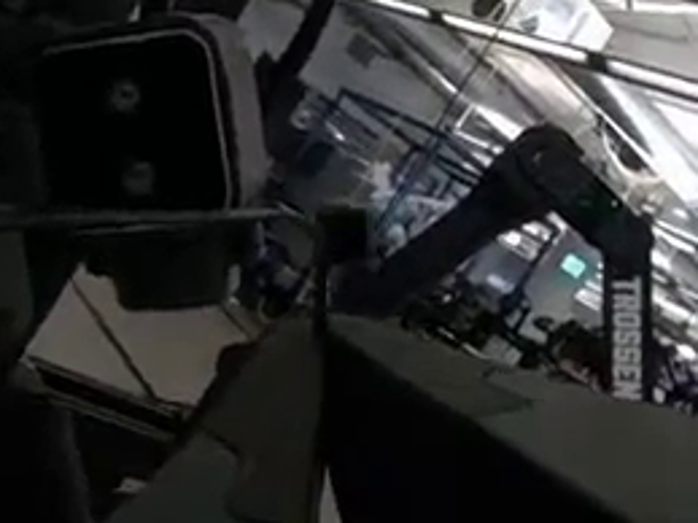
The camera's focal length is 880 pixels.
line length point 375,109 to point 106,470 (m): 4.03
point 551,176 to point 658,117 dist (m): 4.10
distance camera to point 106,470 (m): 0.66
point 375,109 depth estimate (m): 4.56
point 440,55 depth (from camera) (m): 4.50
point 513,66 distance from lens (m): 4.46
